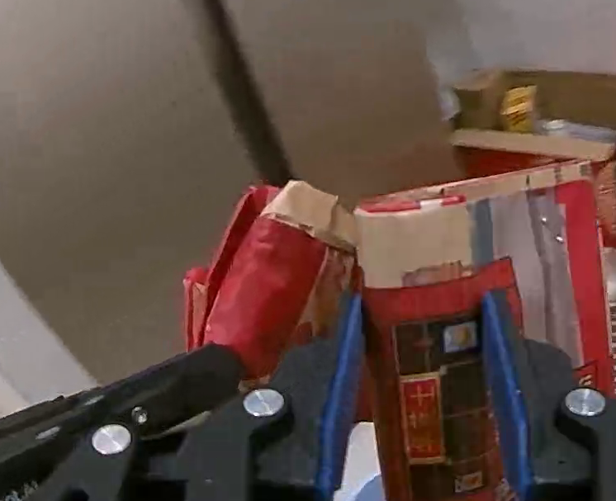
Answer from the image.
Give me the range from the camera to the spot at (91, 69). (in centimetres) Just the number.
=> 60
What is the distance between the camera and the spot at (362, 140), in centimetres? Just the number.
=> 95
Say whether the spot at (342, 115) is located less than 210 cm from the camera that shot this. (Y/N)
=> Y
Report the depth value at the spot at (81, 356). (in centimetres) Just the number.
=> 68
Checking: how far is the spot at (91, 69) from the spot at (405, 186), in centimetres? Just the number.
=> 69
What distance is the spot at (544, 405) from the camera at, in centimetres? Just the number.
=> 8
